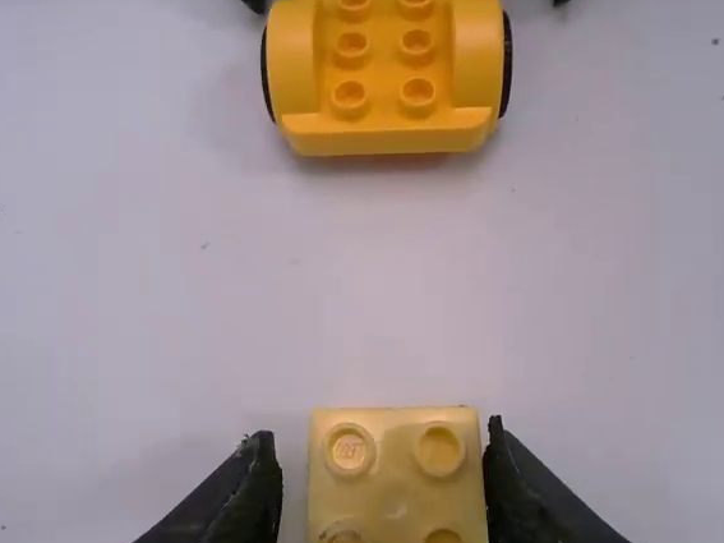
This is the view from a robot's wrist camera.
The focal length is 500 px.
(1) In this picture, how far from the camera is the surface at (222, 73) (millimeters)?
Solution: Roughly 155 millimeters.
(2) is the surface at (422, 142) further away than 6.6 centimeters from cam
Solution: Yes
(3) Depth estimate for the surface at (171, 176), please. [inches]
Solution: The surface at (171, 176) sits about 5.6 inches away.
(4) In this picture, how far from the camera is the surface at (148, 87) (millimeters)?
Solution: The camera is 156 millimeters from the surface at (148, 87).
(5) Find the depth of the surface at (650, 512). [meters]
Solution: I'd estimate 0.099 meters.
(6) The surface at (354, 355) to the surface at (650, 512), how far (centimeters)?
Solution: That's roughly 7.0 centimeters.
